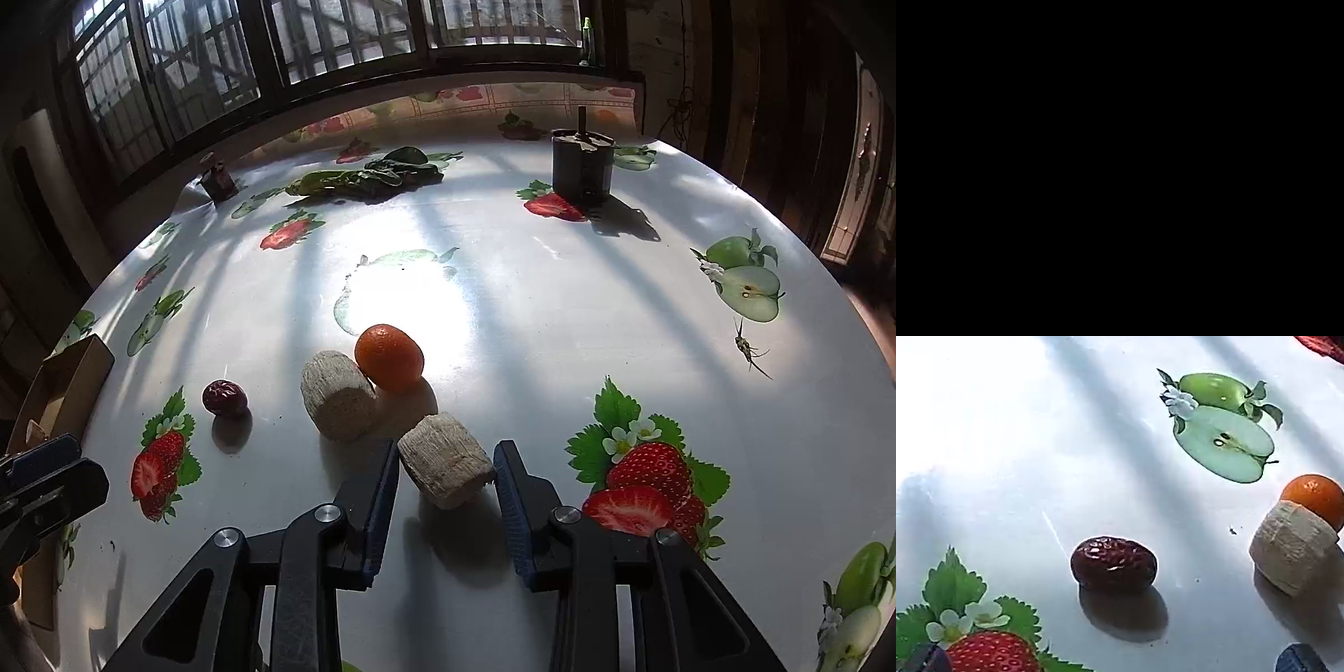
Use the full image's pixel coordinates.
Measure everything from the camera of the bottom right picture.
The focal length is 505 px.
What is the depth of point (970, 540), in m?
0.199
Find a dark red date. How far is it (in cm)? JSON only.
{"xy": [1113, 565], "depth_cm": 18.5}
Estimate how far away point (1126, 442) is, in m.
0.251
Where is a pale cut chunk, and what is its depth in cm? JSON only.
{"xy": [1293, 547], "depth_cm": 19.2}
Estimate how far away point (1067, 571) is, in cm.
20.0
